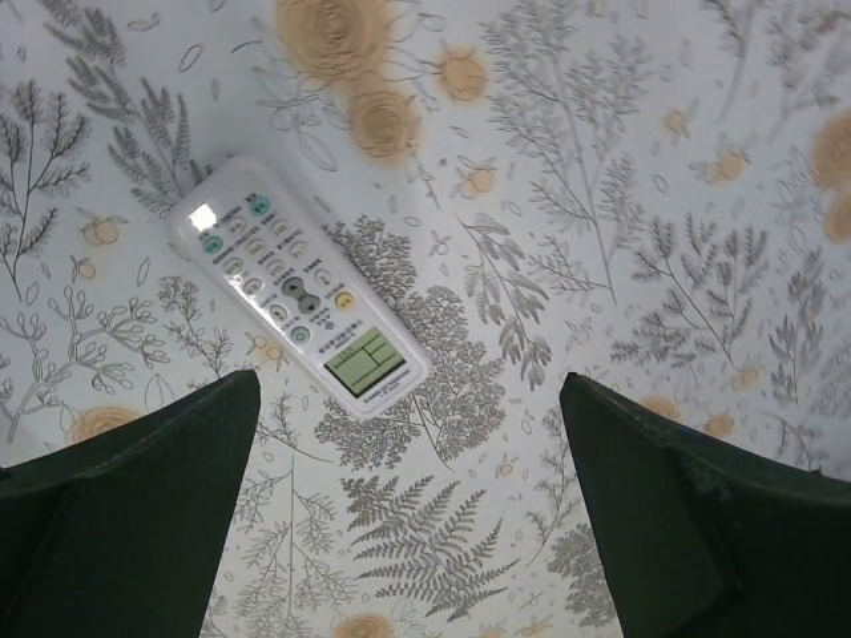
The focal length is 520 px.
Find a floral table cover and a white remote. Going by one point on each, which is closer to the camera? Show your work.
Floral table cover: at (599, 189), depth ≈ 25.3 cm
White remote: at (241, 226), depth ≈ 20.7 cm
Compare the depths: 20.7 < 25.3
Closer to the camera: white remote
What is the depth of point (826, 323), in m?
0.317
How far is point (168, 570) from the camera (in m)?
0.097
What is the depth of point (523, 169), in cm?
24.2
